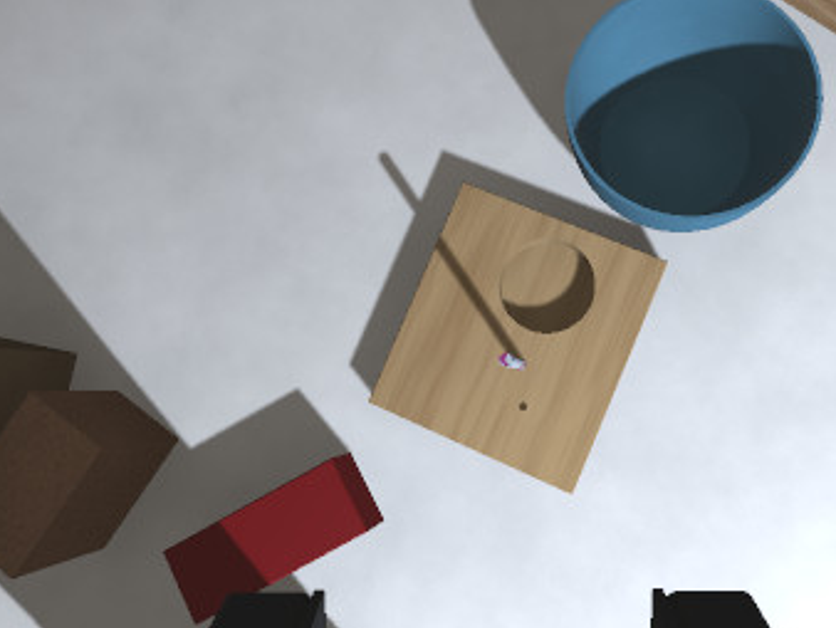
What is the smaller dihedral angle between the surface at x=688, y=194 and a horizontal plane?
0 deg

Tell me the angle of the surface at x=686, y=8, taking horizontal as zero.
86 deg

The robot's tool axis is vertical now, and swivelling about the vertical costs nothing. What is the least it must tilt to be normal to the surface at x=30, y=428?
0 deg

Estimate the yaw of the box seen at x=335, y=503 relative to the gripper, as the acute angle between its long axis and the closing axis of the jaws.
28 deg

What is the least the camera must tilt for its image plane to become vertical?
76 deg

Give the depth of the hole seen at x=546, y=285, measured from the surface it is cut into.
13 mm

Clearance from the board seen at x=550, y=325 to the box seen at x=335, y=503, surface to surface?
29 mm

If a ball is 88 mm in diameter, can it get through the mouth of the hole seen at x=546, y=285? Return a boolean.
false

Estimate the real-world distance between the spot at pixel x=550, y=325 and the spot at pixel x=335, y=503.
135 mm

